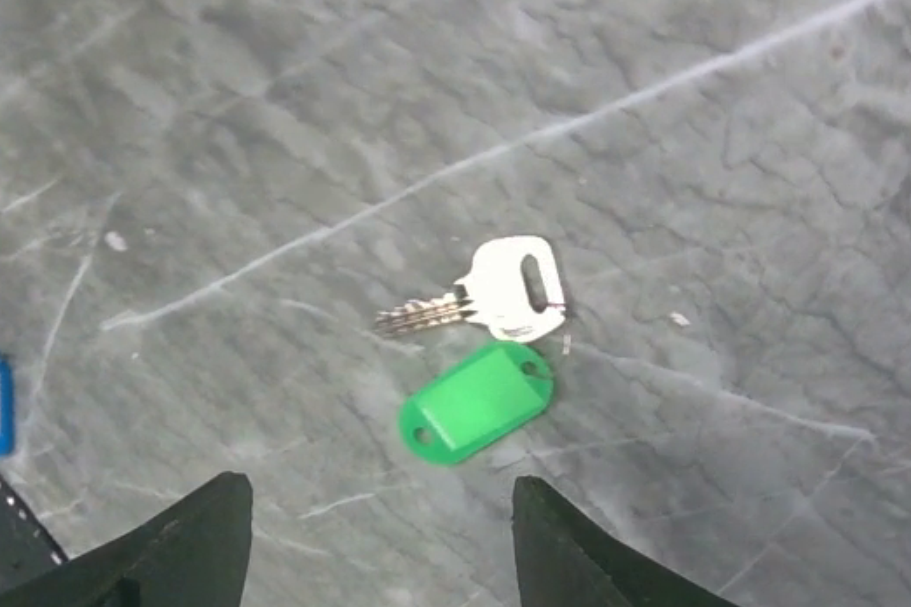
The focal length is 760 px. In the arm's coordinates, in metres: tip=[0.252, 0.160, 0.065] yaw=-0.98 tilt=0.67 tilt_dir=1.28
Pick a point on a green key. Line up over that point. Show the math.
Green key: pixel (479, 400)
Spot straight below the gripper: (482, 397)
Error right in the image ~ -0.001 m
Error up in the image ~ -0.001 m
Image right, in the arm's axes = (cos(yaw), sin(yaw)) = (cos(-0.98), sin(-0.98)) = (0.557, -0.830)
Image up, in the arm's axes = (-sin(yaw), cos(yaw)) = (0.830, 0.557)
Move = error right * image right + error up * image up = -0.001 * (0.557, -0.830) + (-0.001) * (0.830, 0.557) = (-0.001, 0.000) m
Target = tip + move = (0.252, 0.160) + (-0.001, 0.000) = (0.251, 0.160) m
Distance to move = sqrt((-0.001)**2 + 0.000**2) = 0.001 m
Lined up before moving (within 0.02 m)? 0.001 < 0.02, so yes
